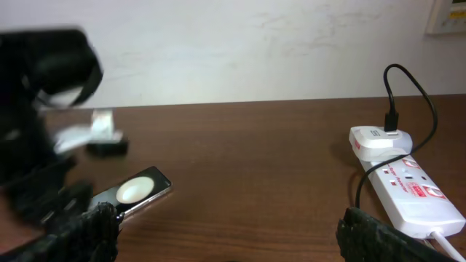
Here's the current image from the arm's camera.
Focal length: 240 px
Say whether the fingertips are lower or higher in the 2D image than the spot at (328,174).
Lower.

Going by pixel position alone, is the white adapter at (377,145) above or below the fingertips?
Above.

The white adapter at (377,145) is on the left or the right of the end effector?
Right.

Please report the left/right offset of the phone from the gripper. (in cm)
Left by 13.4cm.

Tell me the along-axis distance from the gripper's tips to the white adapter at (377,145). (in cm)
21.0cm.

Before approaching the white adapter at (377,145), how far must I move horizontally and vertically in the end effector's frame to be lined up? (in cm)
Right by 19.7cm / down by 7.9cm.

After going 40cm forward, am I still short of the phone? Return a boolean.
False

